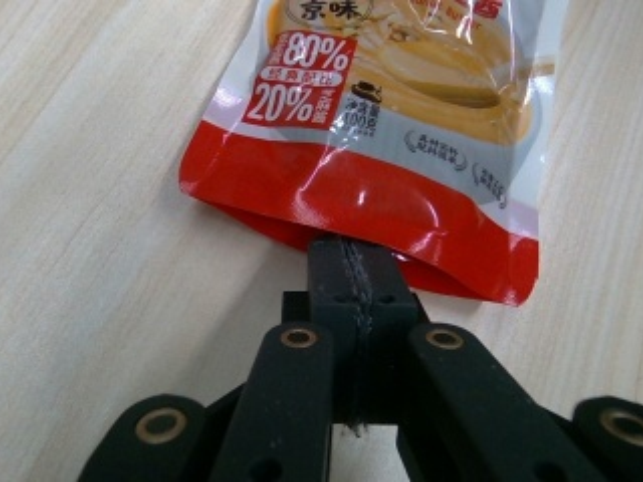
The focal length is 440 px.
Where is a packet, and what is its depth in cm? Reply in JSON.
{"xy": [372, 135], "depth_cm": 10.8}
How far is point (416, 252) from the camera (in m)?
0.094
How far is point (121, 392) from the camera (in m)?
0.102
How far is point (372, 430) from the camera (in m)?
0.099
